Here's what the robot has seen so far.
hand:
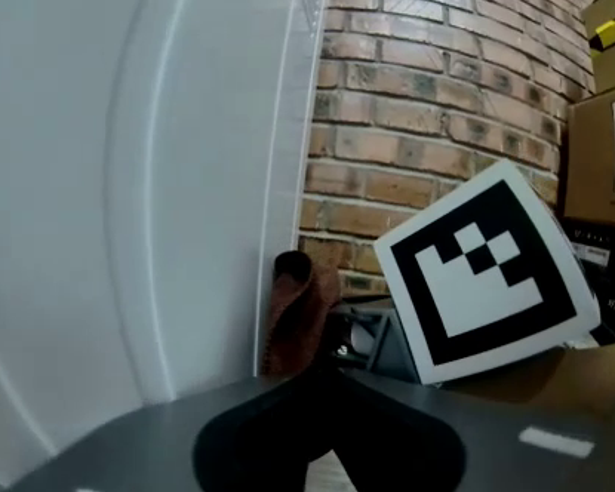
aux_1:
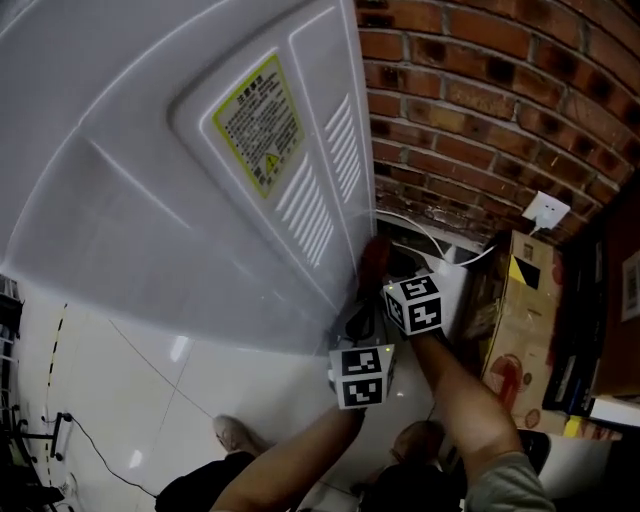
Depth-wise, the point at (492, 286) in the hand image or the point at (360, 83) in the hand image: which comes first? The point at (492, 286) in the hand image
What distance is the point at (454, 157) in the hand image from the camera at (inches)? Roughly 12.6 inches
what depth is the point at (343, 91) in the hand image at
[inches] Roughly 13.1 inches
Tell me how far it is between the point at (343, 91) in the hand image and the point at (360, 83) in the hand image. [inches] Roughly 1.3 inches
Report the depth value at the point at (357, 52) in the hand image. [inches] Roughly 12.4 inches
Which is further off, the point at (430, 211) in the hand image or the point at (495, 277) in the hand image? The point at (430, 211) in the hand image
